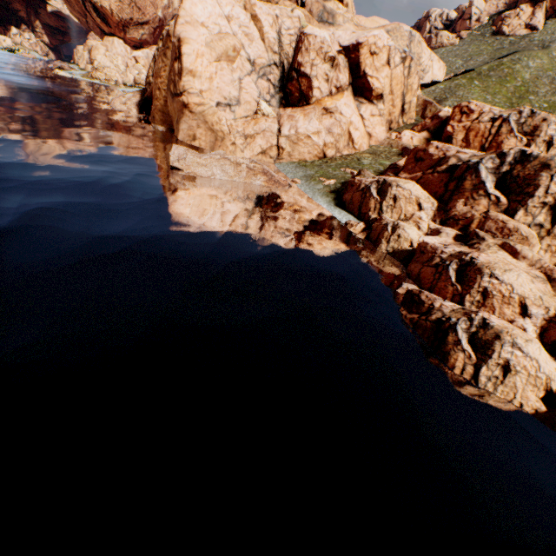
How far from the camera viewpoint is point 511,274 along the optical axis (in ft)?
50.4

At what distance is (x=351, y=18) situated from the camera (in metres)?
53.3

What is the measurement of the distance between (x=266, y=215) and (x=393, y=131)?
44573 millimetres

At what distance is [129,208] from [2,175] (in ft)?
26.4

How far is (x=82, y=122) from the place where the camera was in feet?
111

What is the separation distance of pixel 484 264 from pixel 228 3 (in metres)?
50.1

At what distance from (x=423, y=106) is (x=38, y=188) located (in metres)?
69.0

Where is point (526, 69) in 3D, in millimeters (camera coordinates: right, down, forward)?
(58104, -48742, 65125)

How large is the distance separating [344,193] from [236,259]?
18826mm

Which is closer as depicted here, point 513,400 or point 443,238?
point 513,400

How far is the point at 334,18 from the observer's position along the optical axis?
49.2m

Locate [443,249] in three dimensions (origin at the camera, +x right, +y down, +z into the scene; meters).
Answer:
(10.87, -1.86, 18.27)

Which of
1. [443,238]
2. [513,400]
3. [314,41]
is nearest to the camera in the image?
[513,400]

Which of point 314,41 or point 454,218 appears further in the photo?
point 314,41

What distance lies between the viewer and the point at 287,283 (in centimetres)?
1516

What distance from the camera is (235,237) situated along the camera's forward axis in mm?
18219

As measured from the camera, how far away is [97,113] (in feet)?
134

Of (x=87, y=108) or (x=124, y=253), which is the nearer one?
(x=124, y=253)

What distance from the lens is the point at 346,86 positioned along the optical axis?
44812 mm

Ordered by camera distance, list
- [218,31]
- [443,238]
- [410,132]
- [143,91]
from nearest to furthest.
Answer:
[443,238]
[218,31]
[410,132]
[143,91]

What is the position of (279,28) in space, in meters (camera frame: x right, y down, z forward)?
(0.21, -39.62, 44.09)

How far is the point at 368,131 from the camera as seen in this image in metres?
47.6

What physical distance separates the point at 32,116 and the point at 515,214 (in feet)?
156
